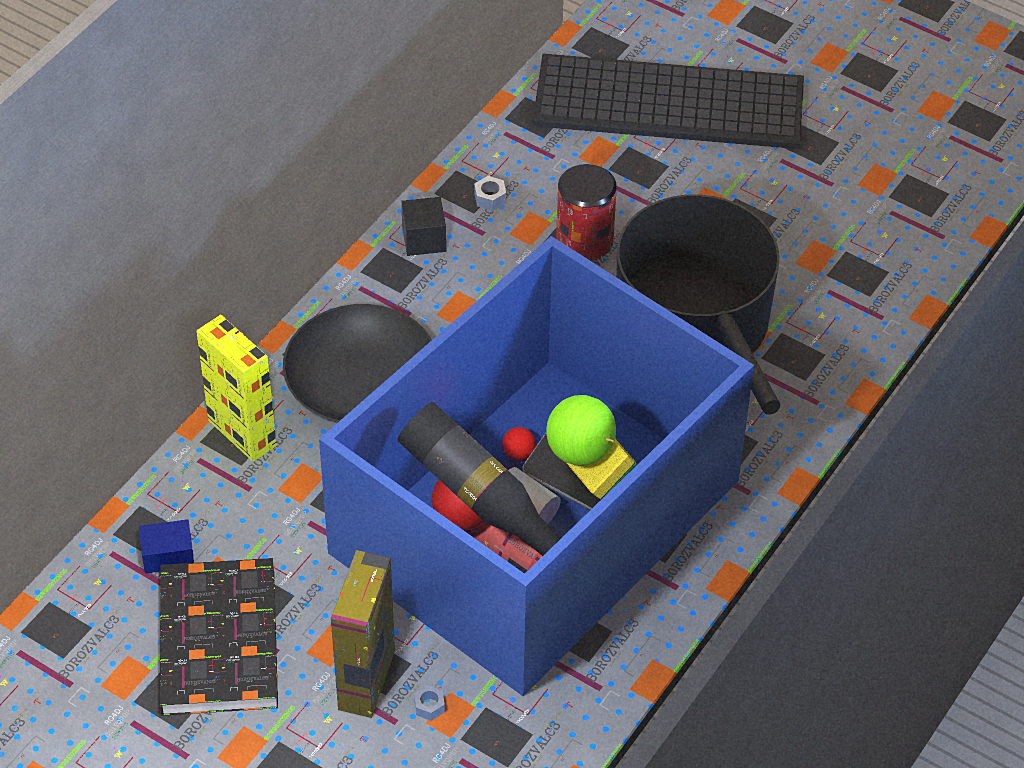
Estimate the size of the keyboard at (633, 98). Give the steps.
Actual span ≈ 35.7 cm
Edges: (537, 90), (801, 112)
Span in pixels = √((801 - 537)² + (112 - 90)²) = 265 px
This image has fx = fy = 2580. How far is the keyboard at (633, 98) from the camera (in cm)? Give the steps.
Distance = focal length × actual span / span in pixels = 2580 × 35.7 / 265 = 347.6 cm
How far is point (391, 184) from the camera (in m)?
3.908
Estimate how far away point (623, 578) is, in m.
2.964
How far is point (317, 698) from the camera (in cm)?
290.6
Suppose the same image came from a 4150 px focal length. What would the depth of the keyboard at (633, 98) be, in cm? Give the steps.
Distance = focal length × actual span / span in pixels = 4150 × 35.7 / 265 = 559.1 cm
